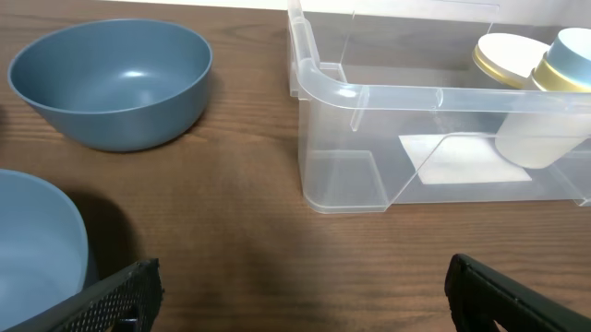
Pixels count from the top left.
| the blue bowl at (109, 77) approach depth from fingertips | 0.281 m |
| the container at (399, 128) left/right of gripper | right |
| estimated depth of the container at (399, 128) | 0.180 m |
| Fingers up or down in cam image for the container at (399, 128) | up |
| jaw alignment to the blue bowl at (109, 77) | 0.216 m left and 0.014 m up |
